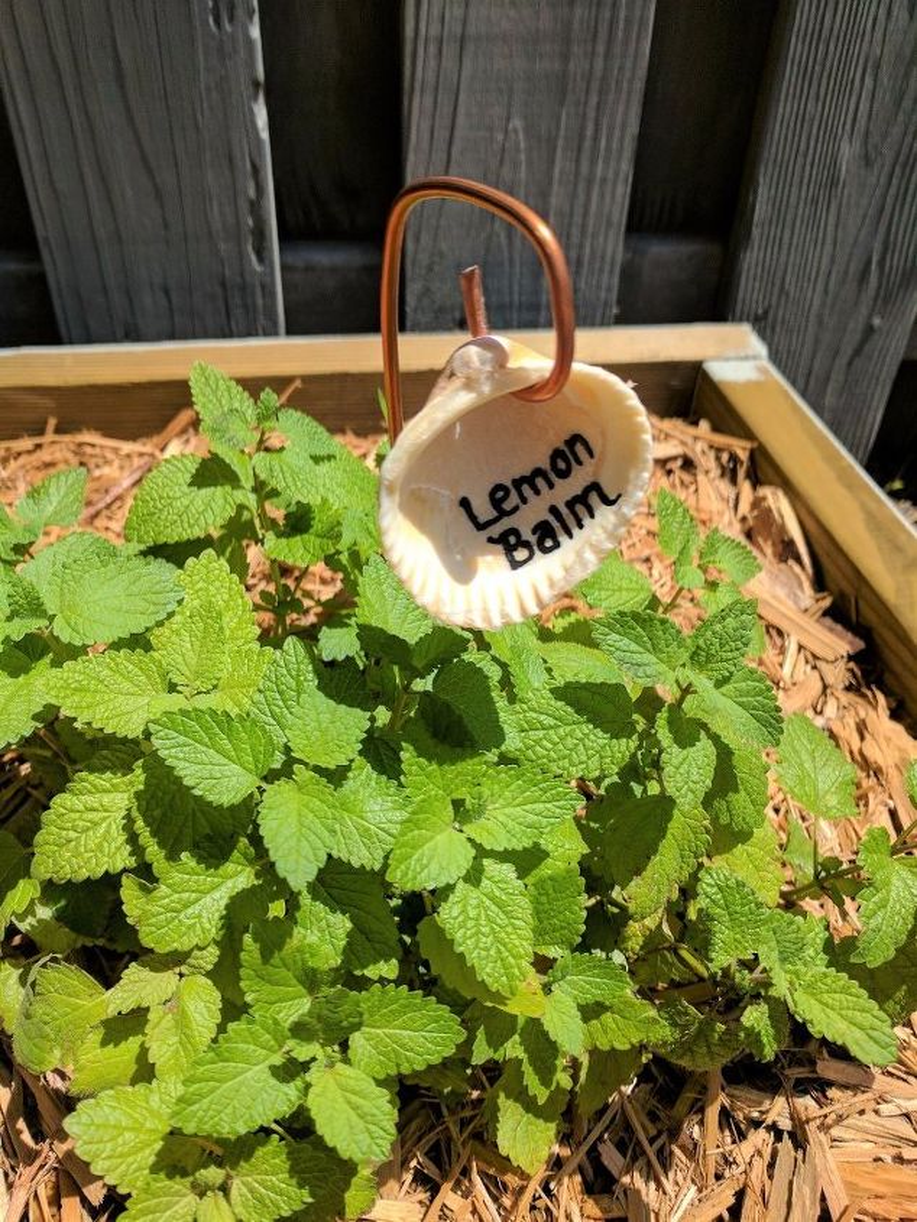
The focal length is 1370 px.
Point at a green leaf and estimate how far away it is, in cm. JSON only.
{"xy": [100, 590], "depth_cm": 37.7}
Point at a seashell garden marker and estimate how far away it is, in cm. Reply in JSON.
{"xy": [505, 451], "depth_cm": 33.4}
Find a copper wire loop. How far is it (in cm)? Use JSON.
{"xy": [472, 284], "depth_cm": 32.7}
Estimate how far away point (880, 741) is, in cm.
50.0
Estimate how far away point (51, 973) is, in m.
0.373
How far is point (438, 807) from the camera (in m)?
0.344
